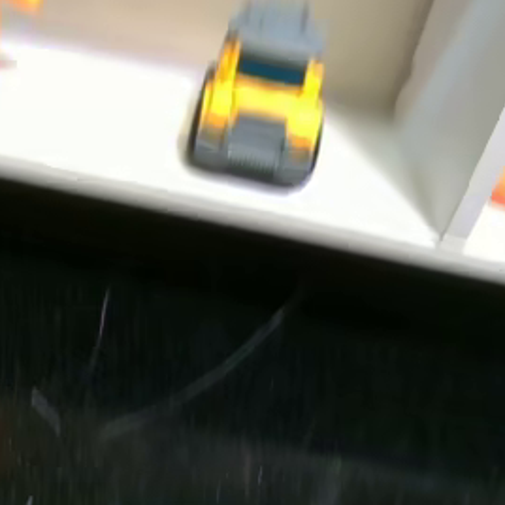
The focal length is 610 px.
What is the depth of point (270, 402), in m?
0.326
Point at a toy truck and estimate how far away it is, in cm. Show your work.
Pixel: (259, 112)
Edges: (208, 75), (320, 100)
Size in the image = √((320 − 208)² + (100 − 75)²) = 115 px
Real size ≈ 5.4 cm
Distance = focal length × real size ÷ size in the image = 610 × 5.4 ÷ 115 = 28.6 cm
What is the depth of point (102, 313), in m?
0.356
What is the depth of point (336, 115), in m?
0.400
